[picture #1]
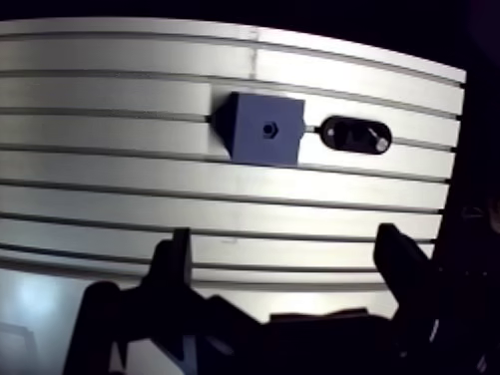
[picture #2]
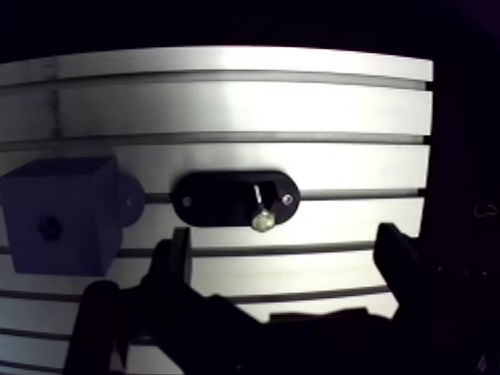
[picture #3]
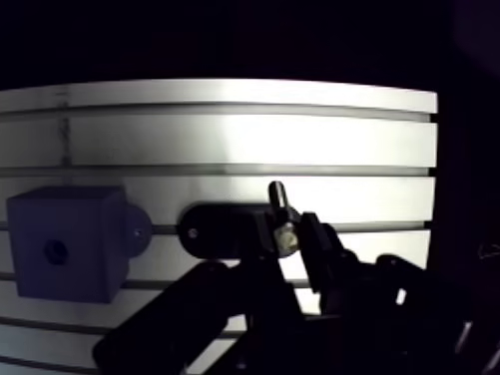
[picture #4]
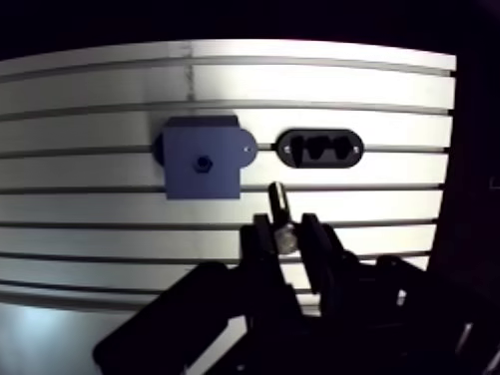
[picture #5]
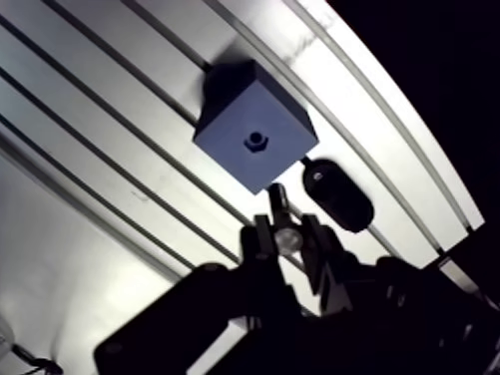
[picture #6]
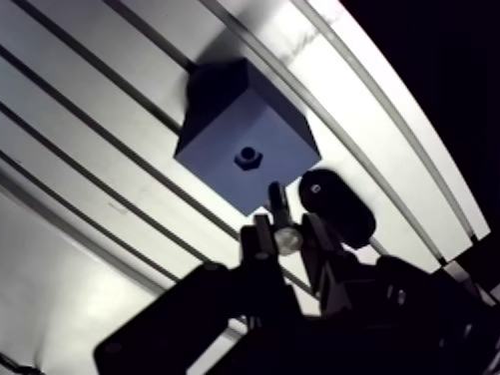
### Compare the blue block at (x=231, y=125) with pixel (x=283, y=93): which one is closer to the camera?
The blue block at (x=231, y=125).

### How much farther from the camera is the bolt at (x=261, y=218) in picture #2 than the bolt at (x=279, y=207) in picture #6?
8.0 cm.

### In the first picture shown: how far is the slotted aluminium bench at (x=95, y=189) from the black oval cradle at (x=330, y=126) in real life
About 31.8 cm.

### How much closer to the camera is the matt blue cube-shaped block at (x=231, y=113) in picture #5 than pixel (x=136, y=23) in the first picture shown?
13.0 cm.

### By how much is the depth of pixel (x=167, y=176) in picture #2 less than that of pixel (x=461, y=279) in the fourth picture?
139.2 cm.

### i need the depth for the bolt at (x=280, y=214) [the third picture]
About 18.1 cm.

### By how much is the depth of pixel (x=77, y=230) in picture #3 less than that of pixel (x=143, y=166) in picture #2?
6.9 cm.

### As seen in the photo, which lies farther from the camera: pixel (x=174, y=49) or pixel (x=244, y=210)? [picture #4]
Pixel (x=244, y=210).

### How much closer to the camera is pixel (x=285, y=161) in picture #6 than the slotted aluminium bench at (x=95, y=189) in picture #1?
21.0 cm.

